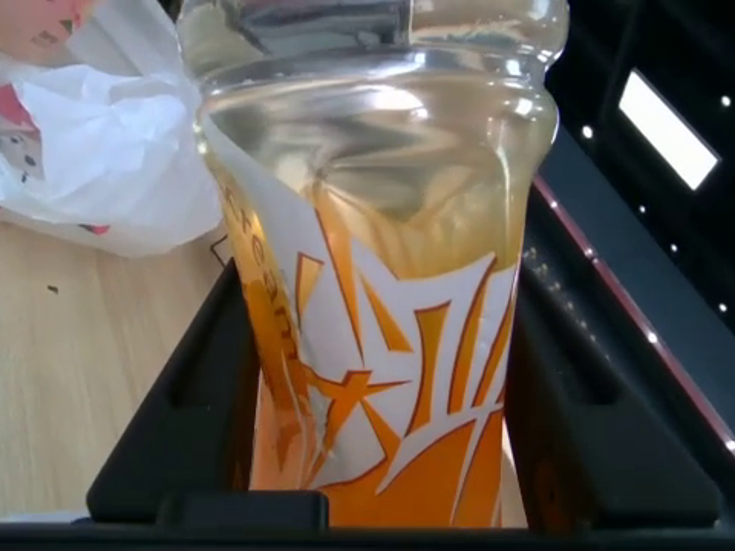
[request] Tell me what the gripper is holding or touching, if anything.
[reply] The gripper appears to be holding a clear plastic bottle with an orange and white label.
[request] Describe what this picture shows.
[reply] A clear plastic bottle with an orange and white label is seen up close between black gripper fingers, with a pale wooden surface and a white plastic bag on the left and a dark area with bright lights on the right.
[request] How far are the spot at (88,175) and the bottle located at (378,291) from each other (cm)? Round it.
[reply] The estimated distance from the bottle located at (378,291) to the spot at (88,175) is 18cm.
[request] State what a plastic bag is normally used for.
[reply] A plastic bag is normally used for carrying or storing items.
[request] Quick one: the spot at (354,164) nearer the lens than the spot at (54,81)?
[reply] Yes
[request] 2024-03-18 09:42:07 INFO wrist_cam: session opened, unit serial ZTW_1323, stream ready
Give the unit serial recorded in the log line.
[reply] The unit serial is ZTW_1323.
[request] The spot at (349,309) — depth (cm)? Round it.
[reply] In this image, the depth of the spot at (349,309) is roughly 8cm.
